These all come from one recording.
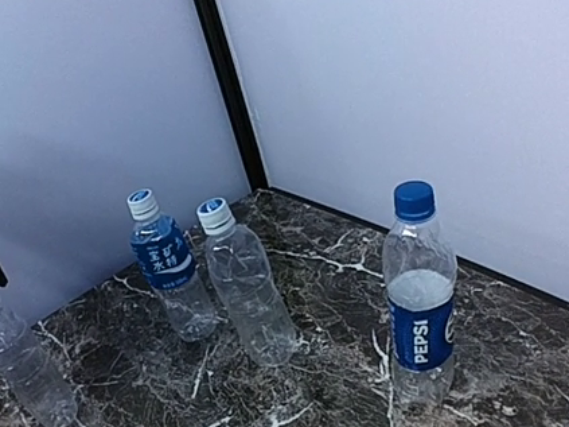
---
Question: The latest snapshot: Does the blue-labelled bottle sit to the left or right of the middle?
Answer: Left.

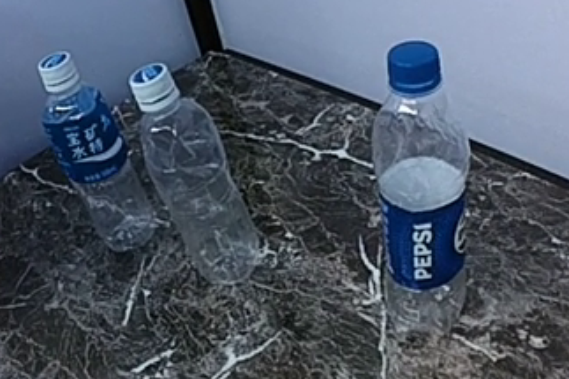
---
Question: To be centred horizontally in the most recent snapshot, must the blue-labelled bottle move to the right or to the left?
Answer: Right.

